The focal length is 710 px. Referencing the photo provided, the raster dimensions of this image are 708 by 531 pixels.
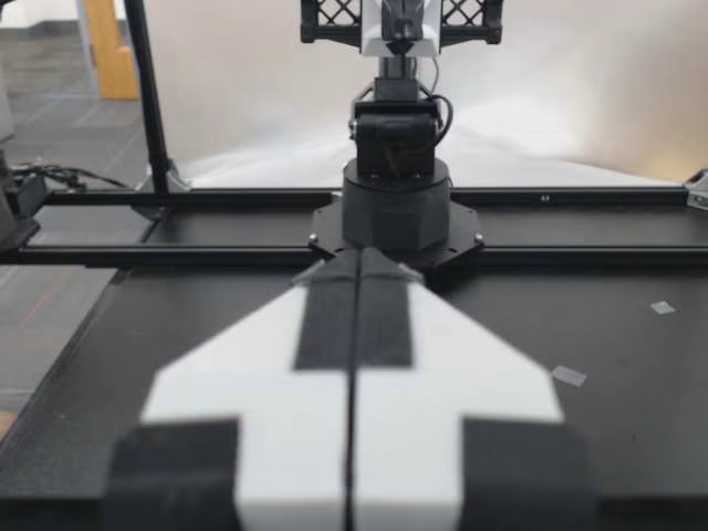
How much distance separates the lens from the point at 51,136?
3955 mm

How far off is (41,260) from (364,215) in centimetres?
41.2

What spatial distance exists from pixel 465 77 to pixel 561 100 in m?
0.144

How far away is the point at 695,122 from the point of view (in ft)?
3.325

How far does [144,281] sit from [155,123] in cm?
24.0

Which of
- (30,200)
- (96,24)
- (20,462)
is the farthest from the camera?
(96,24)

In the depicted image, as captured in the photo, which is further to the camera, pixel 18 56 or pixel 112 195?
pixel 18 56

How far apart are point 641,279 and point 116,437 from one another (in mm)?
566

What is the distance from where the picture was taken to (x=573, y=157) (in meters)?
1.068

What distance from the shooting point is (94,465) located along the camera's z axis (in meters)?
0.551

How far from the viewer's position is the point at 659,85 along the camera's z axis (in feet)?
3.273

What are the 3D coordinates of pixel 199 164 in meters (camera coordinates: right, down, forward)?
(-0.228, -0.168, 1.062)

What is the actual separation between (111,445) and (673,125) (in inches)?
34.49

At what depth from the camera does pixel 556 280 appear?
0.785 m

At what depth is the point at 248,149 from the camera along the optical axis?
41.61 inches

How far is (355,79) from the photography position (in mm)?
1011

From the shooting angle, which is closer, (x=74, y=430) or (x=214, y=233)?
(x=74, y=430)

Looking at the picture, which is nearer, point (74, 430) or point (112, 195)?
point (74, 430)

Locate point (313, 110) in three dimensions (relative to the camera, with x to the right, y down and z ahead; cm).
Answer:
(-5.4, -24.2, 103.1)

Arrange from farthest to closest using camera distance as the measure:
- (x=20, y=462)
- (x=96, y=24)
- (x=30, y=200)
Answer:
(x=96, y=24)
(x=30, y=200)
(x=20, y=462)

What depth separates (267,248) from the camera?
84.5 centimetres

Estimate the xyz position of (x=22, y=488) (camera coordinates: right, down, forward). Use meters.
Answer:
(-0.247, 0.161, 0.530)

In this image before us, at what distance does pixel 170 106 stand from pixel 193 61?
7.5cm
